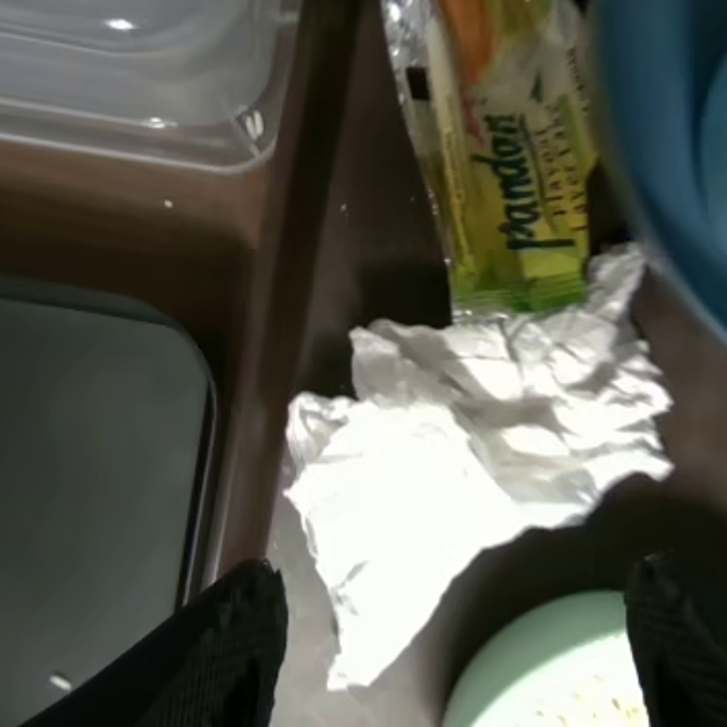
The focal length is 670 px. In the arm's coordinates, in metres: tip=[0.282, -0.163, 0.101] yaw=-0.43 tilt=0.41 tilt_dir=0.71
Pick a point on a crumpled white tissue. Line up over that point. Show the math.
Crumpled white tissue: at (476, 449)
Going straight down, the gripper lands at: (390, 460)
Gap right in the picture ~ 0.022 m
Gap up in the picture ~ 0.003 m
Picture right, in the arm's axes = (cos(yaw), sin(yaw)) = (cos(-0.43), sin(-0.43)) = (0.909, -0.417)
Picture up, in the arm's axes = (-sin(yaw), cos(yaw)) = (0.417, 0.909)
Move = gap right * picture right + gap up * picture up = 0.022 * (0.909, -0.417) + 0.003 * (0.417, 0.909) = (0.021, -0.006) m
Goal = tip + move = (0.282, -0.163) + (0.021, -0.006) = (0.303, -0.169) m
Length of the move = sqrt(0.021**2 + (-0.006)**2) = 0.022 m
Lined up to begin with (within 0.02 m)? 0.022 >= 0.02, so no
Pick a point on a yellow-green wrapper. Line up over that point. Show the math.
Yellow-green wrapper: at (495, 153)
Going straight down, the gripper lands at: (390, 460)
Gap right in the picture ~ 0.029 m
Gap up in the picture ~ 0.081 m
Picture right, in the arm's axes = (cos(yaw), sin(yaw)) = (cos(-0.43), sin(-0.43)) = (0.909, -0.417)
Picture up, in the arm's axes = (-sin(yaw), cos(yaw)) = (0.417, 0.909)
Move = gap right * picture right + gap up * picture up = 0.029 * (0.909, -0.417) + 0.081 * (0.417, 0.909) = (0.060, 0.062) m
Goal = tip + move = (0.282, -0.163) + (0.060, 0.062) = (0.342, -0.101) m
Length of the move = sqrt(0.060**2 + 0.062**2) = 0.086 m
Lined up to begin with (within 0.02 m)? 0.086 >= 0.02, so no
